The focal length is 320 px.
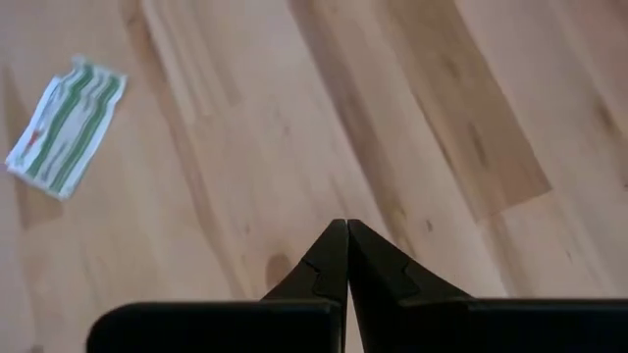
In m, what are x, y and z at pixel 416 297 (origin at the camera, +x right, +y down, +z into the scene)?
(0.018, 0.022, 0.057)

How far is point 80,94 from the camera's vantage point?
0.202 metres

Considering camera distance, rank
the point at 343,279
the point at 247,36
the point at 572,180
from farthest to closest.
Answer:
1. the point at 247,36
2. the point at 572,180
3. the point at 343,279

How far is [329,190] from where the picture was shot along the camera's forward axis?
181mm

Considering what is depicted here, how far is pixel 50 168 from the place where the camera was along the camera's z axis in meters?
0.202

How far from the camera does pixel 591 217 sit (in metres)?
0.163

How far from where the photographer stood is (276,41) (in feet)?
0.638

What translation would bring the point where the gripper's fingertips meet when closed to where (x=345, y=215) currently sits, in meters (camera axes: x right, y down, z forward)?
(0.004, 0.004, 0.070)

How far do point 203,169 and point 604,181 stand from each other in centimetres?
22.1

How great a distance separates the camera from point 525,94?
17.3cm

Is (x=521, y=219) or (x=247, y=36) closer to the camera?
(x=521, y=219)

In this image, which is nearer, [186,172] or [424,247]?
[424,247]

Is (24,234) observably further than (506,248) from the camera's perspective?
Yes

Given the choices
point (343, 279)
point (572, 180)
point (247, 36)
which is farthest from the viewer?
point (247, 36)

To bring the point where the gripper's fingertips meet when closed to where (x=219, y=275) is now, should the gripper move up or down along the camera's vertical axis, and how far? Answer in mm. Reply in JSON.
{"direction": "down", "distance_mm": 40}

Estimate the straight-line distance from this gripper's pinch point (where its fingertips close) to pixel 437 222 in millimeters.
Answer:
83

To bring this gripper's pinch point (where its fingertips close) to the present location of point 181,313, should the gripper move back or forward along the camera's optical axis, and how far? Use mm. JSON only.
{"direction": "back", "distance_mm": 75}

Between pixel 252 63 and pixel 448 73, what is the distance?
0.382ft

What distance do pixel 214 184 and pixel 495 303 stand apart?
17.6cm

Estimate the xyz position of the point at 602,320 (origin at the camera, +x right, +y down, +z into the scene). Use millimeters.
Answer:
(31, 16, 35)

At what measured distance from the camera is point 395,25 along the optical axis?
186 millimetres

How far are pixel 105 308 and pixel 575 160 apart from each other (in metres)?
0.282

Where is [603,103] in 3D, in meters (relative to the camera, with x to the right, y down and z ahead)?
(0.152, -0.039, 0.168)

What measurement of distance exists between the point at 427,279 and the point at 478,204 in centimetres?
12.5

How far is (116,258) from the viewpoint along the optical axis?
0.193 metres

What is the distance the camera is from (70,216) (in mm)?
199

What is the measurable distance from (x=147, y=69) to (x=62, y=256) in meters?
0.130
